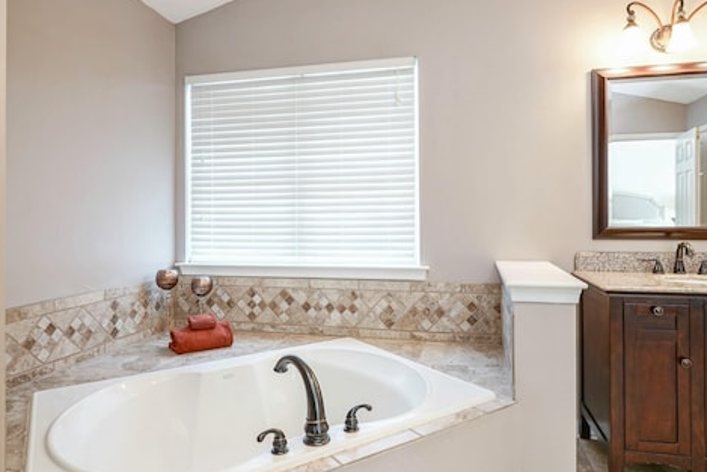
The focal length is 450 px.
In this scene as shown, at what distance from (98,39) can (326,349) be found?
1909 millimetres

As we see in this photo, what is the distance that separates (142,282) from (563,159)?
2407mm

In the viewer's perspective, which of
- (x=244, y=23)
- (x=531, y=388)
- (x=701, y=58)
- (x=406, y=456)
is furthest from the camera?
(x=244, y=23)

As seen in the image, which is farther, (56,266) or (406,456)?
(56,266)

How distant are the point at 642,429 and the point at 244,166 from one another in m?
2.38

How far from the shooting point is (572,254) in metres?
2.37

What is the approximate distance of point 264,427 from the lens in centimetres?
206

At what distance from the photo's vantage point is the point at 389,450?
144 centimetres

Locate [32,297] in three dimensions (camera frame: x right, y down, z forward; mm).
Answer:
(-1372, 259, 1948)

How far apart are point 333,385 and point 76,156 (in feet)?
5.32

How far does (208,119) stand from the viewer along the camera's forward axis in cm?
276

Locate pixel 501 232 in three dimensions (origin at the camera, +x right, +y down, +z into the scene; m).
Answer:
(0.80, -0.02, 2.44)

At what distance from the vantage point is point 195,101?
278 centimetres

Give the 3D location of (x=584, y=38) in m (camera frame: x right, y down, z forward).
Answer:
(1.21, -1.04, 2.30)

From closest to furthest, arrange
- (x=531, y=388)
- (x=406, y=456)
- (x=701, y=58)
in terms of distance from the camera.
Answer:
(x=406, y=456), (x=531, y=388), (x=701, y=58)

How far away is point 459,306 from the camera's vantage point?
2493mm

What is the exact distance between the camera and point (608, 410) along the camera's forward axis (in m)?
1.93

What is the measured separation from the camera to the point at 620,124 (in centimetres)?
229

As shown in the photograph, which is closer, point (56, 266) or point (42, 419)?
point (42, 419)

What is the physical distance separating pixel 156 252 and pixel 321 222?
993 mm

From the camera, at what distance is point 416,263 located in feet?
8.35

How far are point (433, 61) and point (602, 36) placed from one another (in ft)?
2.86
